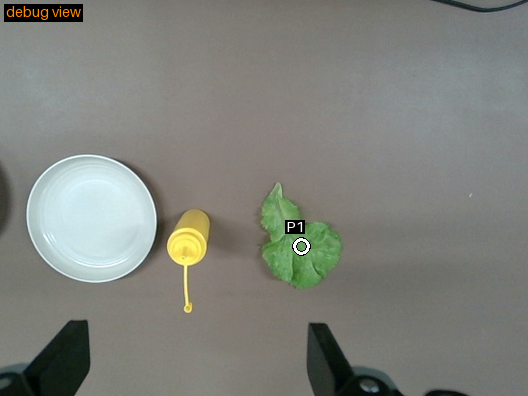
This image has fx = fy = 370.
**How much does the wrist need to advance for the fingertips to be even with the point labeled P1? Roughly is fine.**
16 inches

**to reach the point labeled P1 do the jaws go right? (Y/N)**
Y

